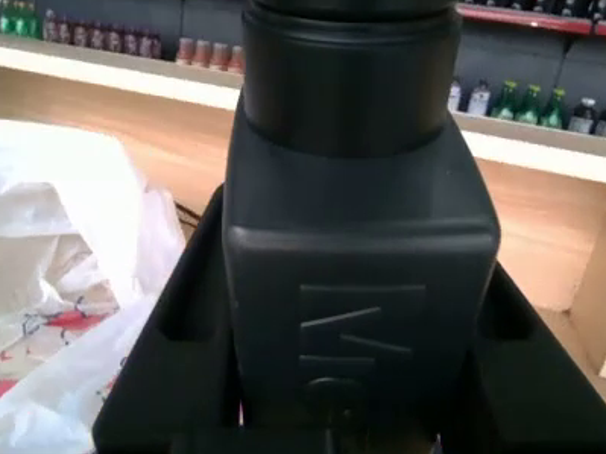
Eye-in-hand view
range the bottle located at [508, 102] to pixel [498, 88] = 3 inches
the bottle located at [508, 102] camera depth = 62 inches
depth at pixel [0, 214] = 16 inches
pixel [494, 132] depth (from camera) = 16 inches
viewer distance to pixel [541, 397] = 3 inches
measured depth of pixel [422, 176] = 3 inches
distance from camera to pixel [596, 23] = 56 inches
